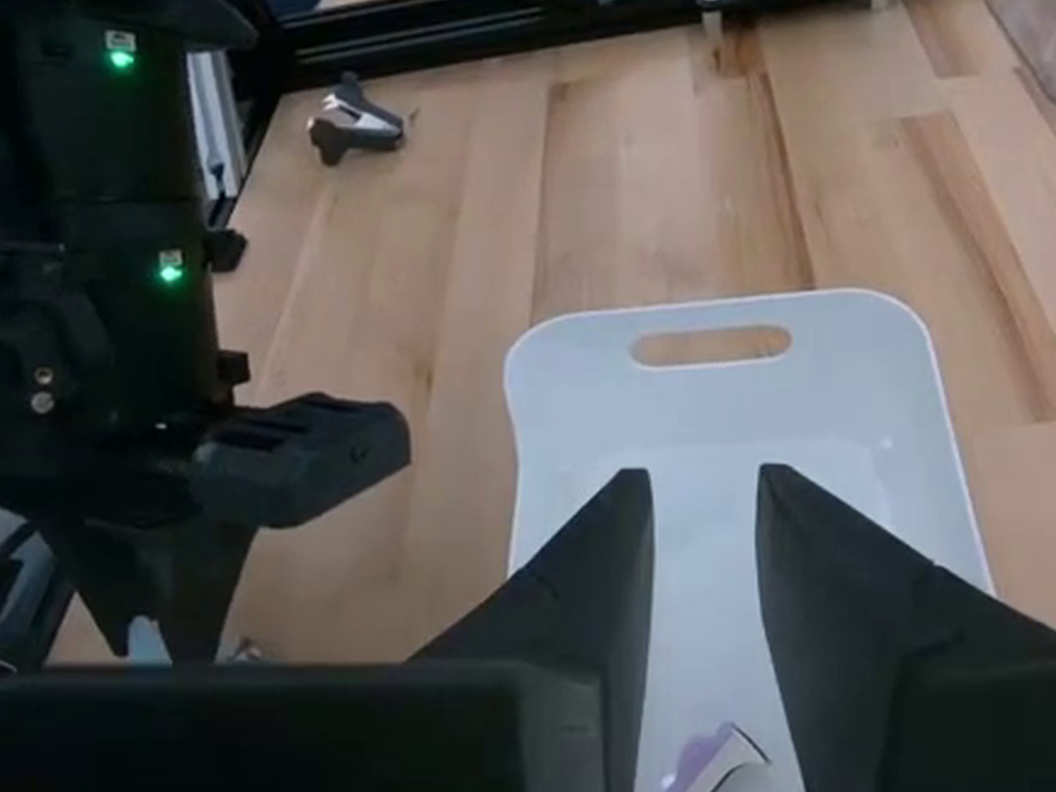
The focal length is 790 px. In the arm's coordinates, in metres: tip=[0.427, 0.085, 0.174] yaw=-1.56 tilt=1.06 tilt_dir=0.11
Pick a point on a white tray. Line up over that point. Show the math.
White tray: pixel (829, 409)
Going straight down, the gripper lands at: (764, 788)
Gap right in the image ~ 0.036 m
Gap up in the image ~ 0.118 m
Image right, in the arm's axes = (cos(yaw), sin(yaw)) = (cos(-1.56), sin(-1.56)) = (0.011, -1.000)
Image up, in the arm's axes = (-sin(yaw), cos(yaw)) = (1.000, 0.011)
Move = gap right * image right + gap up * image up = 0.036 * (0.011, -1.000) + 0.118 * (1.000, 0.011) = (0.118, -0.035) m
New position = tip + move = (0.427, 0.085) + (0.118, -0.035) = (0.545, 0.050) m
Length of the move = sqrt(0.118**2 + (-0.035)**2) = 0.123 m
Lined up before the move (within 0.02 m)? 0.123 >= 0.02, so no
